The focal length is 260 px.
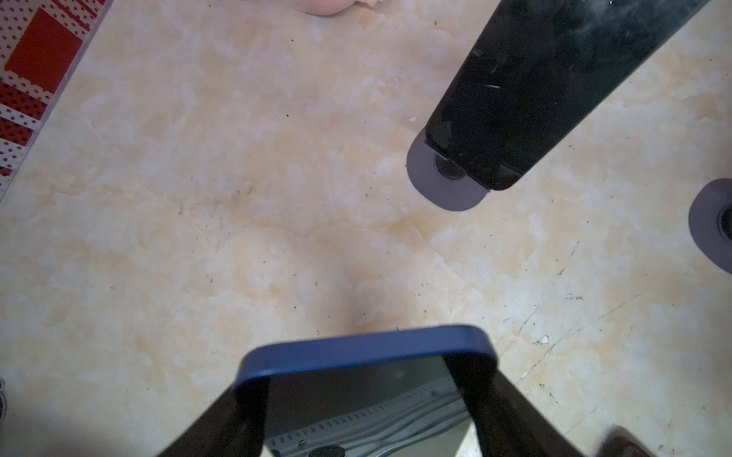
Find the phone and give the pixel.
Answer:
[364,344]

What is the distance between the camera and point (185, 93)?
0.820 feet

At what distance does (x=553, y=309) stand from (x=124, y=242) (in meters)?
0.389

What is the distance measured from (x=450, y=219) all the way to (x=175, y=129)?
0.273 meters

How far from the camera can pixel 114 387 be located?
0.214 meters

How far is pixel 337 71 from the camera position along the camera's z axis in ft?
0.842

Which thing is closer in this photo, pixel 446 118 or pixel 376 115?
pixel 446 118

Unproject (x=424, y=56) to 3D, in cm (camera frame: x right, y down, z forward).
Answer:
(5.4, -16.1, 26.1)

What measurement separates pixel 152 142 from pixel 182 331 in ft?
0.547

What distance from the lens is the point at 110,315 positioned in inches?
8.72

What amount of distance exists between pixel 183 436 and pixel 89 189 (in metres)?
0.290

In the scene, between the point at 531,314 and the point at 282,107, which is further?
the point at 282,107

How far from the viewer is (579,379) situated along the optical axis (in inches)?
8.79

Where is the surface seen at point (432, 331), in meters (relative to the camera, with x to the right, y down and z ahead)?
(0.016, 0.025, 0.066)

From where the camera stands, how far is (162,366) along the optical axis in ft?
0.713

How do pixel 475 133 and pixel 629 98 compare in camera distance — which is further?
pixel 629 98

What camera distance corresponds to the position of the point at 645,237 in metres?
0.241

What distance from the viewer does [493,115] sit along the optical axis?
0.521ft
